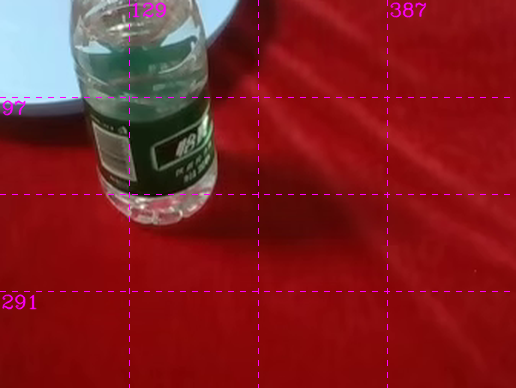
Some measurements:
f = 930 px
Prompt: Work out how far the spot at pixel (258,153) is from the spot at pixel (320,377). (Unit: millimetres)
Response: 137 mm.

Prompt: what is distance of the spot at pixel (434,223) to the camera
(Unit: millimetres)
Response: 470 mm.

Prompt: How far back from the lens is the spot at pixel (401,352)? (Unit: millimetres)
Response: 426 mm.

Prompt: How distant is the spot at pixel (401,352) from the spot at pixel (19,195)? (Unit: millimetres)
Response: 214 mm.

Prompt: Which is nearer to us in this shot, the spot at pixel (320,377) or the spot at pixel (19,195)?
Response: The spot at pixel (320,377).

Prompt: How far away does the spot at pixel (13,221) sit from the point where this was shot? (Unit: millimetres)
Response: 481 mm.

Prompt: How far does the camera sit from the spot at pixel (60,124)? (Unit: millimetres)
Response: 523 mm.

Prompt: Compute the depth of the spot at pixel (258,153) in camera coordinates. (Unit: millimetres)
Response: 504 mm.

